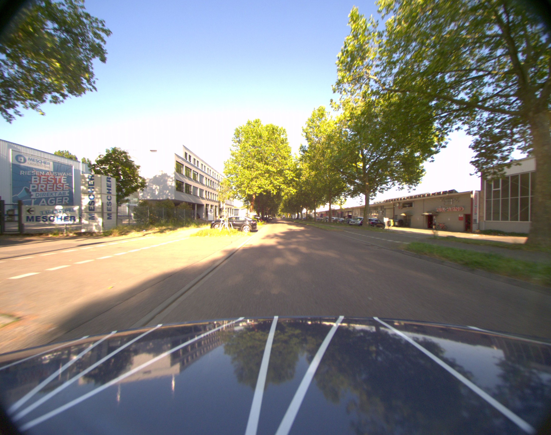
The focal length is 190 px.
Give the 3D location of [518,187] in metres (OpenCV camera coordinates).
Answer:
(25.12, -3.34, 20.06)

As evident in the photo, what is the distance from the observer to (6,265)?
6.37 m

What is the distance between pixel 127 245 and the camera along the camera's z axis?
10.8m

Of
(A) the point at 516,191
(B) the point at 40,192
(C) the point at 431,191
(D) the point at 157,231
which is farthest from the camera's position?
(B) the point at 40,192

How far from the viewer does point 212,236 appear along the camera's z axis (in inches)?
599

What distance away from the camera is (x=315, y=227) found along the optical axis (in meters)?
20.6

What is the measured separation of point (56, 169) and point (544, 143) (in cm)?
5795

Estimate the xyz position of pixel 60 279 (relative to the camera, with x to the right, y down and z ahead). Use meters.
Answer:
(-5.59, 1.56, 5.02)

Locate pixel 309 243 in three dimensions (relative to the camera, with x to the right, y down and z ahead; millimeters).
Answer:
(1639, 1167, 9568)

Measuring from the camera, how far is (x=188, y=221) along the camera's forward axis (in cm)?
2783

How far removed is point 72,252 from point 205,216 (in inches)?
1560

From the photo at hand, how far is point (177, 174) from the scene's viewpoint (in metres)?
34.2

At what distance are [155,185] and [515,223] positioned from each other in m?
48.0

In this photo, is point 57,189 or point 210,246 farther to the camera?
point 57,189

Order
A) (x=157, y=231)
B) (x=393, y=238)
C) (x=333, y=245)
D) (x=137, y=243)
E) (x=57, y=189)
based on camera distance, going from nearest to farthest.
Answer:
(x=333, y=245) < (x=393, y=238) < (x=137, y=243) < (x=157, y=231) < (x=57, y=189)

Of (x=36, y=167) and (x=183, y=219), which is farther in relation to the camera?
(x=36, y=167)

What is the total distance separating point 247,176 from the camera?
25.2 metres

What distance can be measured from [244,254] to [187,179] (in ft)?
112

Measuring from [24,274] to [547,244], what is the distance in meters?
16.4

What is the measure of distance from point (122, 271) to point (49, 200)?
1797 inches

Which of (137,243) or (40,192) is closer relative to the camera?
(137,243)

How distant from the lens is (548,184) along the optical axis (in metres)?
7.45

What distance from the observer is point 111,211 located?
15164 mm
